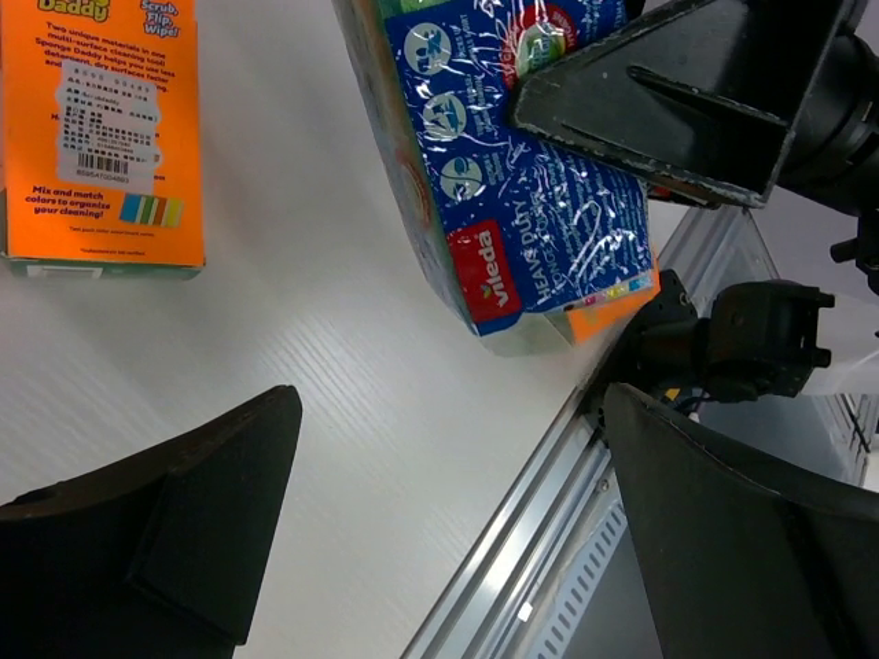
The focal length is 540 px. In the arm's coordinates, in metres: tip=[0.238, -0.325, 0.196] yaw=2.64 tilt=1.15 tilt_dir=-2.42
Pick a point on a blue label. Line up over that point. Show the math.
Blue label: at (566, 213)
Where the gripper would land: (254, 410)
Gap right in the image: about 0.027 m
Gap up in the image: about 0.053 m
Image right, in the arm's axes = (cos(yaw), sin(yaw)) = (cos(2.64), sin(2.64)) = (-0.877, 0.481)
Image up, in the arm's axes = (-sin(yaw), cos(yaw)) = (-0.481, -0.877)
Move = gap right * image right + gap up * image up = 0.027 * (-0.877, 0.481) + 0.053 * (-0.481, -0.877) = (-0.049, -0.033) m
Target = tip + move = (0.238, -0.325) + (-0.049, -0.033) = (0.189, -0.358) m
Length of the move = sqrt((-0.049)^2 + (-0.033)^2) = 0.059 m
Lined up already (within 0.02 m)? 0.059 >= 0.02, so no
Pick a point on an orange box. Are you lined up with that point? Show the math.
Orange box: at (99, 116)
Where the gripper would land: (254, 410)
Gap right in the image: about -0.086 m
Gap up in the image: about 0.117 m
Image right, in the arm's axes = (cos(yaw), sin(yaw)) = (cos(2.64), sin(2.64)) = (-0.877, 0.481)
Image up, in the arm's axes = (-sin(yaw), cos(yaw)) = (-0.481, -0.877)
Move = gap right * image right + gap up * image up = -0.086 * (-0.877, 0.481) + 0.117 * (-0.481, -0.877) = (0.019, -0.144) m
Target = tip + move = (0.238, -0.325) + (0.019, -0.144) = (0.257, -0.469) m
Length of the move = sqrt(0.019^2 + (-0.144)^2) = 0.145 m
Lined up (within 0.02 m)? 0.145 >= 0.02, so no
